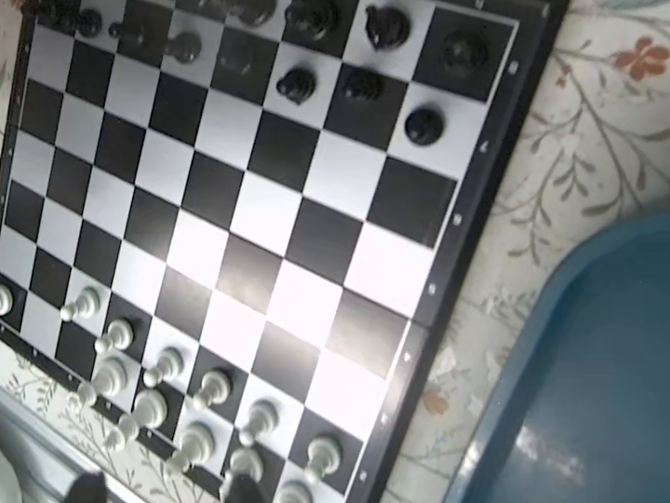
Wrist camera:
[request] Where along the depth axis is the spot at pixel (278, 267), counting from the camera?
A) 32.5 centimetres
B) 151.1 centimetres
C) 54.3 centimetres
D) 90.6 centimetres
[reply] A
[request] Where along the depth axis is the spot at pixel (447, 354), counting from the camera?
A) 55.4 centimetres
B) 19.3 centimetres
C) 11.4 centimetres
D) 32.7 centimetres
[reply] D
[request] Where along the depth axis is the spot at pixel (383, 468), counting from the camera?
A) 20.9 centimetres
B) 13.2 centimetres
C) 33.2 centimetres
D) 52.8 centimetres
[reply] C
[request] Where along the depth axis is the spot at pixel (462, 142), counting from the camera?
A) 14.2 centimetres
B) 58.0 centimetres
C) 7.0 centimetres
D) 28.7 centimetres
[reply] D
